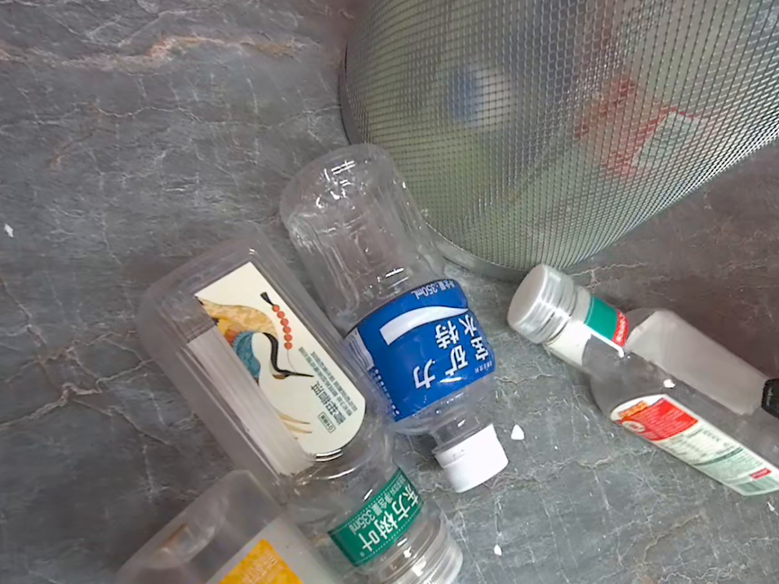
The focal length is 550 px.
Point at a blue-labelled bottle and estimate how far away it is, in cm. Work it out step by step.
Position in the image: (355, 224)
Edges: (320, 158), (486, 479)
Span in pixels = √((486 - 320)² + (479 - 158)²) = 361 px
True span ≈ 15.9 cm
Depth = focal length × true span / span in pixels = 550 × 15.9 / 361 = 24.2 cm
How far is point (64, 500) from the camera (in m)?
0.221
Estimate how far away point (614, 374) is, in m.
0.323
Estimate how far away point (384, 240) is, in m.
0.260
